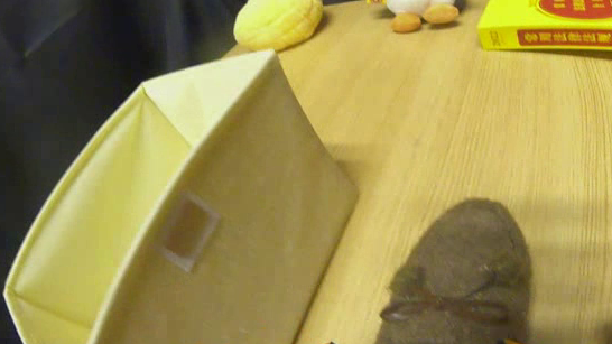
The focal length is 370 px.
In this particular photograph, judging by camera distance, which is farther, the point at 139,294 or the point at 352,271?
the point at 352,271

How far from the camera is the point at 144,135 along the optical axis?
0.350 m

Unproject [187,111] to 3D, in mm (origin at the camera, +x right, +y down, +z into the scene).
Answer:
(-112, -64, 326)

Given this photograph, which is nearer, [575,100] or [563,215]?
[563,215]

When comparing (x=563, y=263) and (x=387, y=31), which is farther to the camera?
(x=387, y=31)

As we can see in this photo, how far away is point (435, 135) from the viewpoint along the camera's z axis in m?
0.343

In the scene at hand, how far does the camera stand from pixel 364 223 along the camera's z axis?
1.008 feet

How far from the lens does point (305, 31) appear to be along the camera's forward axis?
61.5 cm

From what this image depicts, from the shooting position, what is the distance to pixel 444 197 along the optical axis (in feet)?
0.943

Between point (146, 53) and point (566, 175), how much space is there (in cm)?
111.3

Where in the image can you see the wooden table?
[581, 142]

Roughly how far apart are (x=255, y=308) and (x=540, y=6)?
0.502 metres

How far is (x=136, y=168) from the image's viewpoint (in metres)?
0.347

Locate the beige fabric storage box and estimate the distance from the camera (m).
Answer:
(222, 252), 0.200 m

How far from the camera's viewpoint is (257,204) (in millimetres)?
223

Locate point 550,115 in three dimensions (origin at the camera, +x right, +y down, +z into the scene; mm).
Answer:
(230, -68, 294)

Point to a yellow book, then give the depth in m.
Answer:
(581,19), 0.304 m

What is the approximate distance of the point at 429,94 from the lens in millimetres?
390

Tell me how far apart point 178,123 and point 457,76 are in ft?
1.029

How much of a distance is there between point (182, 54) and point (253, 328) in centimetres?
107.1
